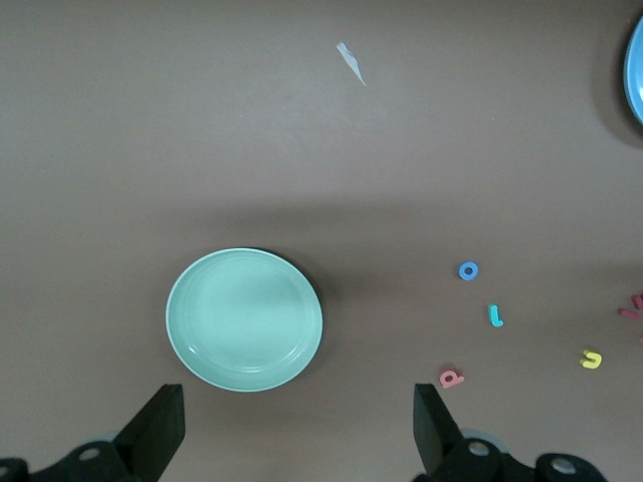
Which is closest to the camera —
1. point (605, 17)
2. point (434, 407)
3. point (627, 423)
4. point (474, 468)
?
point (474, 468)

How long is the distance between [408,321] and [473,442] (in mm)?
434

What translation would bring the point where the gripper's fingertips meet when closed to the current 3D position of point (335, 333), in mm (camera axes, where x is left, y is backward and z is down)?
(-24, -365, 58)

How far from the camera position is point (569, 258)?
0.517m

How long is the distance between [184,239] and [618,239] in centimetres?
57.0

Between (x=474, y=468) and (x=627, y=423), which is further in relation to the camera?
(x=627, y=423)

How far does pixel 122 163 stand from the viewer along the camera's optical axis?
472 mm

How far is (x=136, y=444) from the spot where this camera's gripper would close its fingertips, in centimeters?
6.7

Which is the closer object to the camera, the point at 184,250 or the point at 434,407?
the point at 434,407

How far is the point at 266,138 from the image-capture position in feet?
1.544

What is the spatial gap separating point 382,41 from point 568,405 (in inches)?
22.28

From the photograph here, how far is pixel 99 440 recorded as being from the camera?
111 millimetres

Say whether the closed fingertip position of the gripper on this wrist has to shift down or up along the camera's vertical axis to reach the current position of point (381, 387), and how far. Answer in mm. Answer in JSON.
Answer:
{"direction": "down", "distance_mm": 138}

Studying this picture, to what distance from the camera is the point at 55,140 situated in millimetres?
463

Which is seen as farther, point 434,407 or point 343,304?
point 343,304

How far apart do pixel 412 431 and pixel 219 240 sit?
388 millimetres

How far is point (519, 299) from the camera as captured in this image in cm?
52.7

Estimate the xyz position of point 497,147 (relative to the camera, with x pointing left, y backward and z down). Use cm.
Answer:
(-21.5, -48.2, -12.2)

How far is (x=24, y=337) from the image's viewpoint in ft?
1.696

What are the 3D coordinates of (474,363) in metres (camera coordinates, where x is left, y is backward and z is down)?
(-0.211, -0.546, 0.166)

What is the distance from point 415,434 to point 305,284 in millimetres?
348

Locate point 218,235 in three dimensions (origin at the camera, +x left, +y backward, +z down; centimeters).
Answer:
(13.5, -49.5, -1.3)

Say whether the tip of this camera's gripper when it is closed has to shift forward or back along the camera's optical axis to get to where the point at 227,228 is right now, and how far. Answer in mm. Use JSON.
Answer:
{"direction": "forward", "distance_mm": 329}

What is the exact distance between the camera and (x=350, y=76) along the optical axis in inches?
18.05

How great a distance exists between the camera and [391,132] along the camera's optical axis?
1.554 ft

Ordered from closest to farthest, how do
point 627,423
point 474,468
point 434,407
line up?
point 474,468 < point 434,407 < point 627,423

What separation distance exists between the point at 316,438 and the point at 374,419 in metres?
0.088
